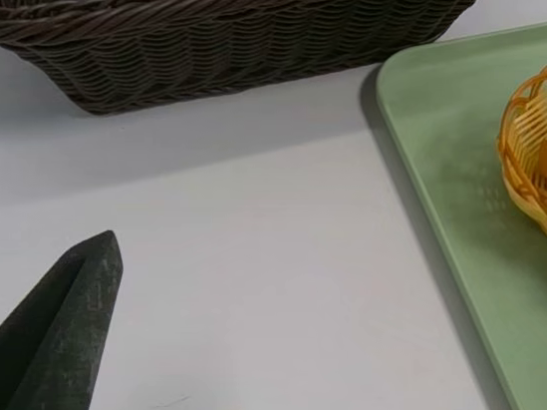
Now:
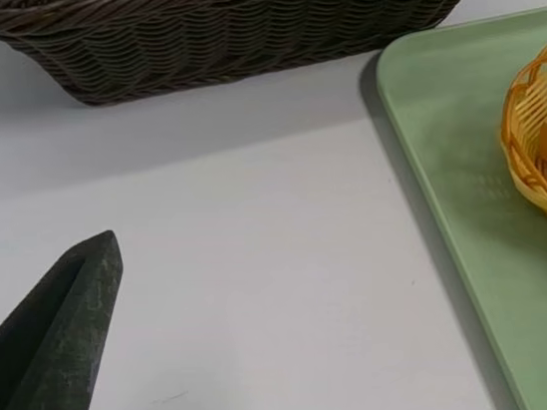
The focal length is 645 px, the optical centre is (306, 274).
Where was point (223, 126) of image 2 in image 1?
[225, 136]
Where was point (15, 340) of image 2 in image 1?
on the gripper
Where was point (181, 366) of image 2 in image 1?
[182, 371]
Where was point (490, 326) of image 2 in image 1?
[486, 335]
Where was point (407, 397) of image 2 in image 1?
[404, 404]
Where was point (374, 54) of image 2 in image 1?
[374, 67]
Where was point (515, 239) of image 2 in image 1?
[511, 250]
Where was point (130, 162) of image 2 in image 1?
[133, 170]
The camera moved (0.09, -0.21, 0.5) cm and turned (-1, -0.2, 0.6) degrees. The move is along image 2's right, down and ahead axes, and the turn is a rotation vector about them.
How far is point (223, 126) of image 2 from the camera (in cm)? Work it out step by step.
Match in image 1: (225, 136)
Lens distortion: small
Without the rotation = (225, 136) rotated by (1, 0.2, -0.6) degrees = (225, 125)
Disparity in x = 225 − 223 = 2 px, too small to triangulate
Depth ≈ 36.4 cm
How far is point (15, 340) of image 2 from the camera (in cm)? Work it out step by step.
Match in image 1: it moves with the camera, so can't triangulate
Depth ≈ 9.0 cm
